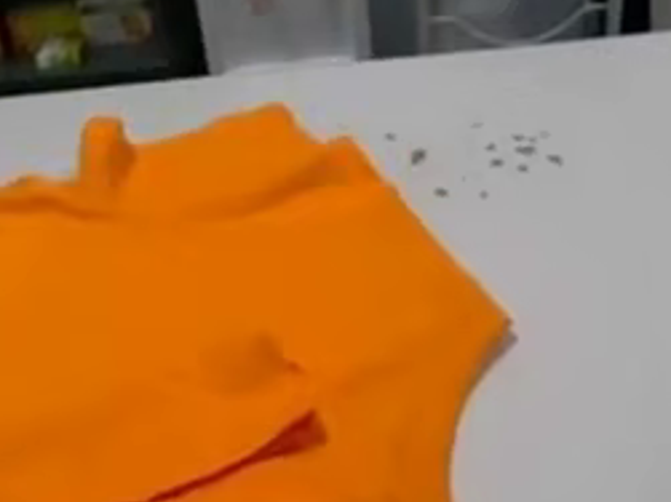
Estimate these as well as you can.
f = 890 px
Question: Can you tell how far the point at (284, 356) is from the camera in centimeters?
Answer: 33.1 centimeters

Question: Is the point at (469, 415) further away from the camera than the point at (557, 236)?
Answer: nope

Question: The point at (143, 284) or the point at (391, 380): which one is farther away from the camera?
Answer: the point at (143, 284)

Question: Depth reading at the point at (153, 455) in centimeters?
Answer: 29.2 centimeters

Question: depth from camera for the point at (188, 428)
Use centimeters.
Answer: 30.3 centimeters

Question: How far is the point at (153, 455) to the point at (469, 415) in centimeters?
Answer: 10.8 centimeters

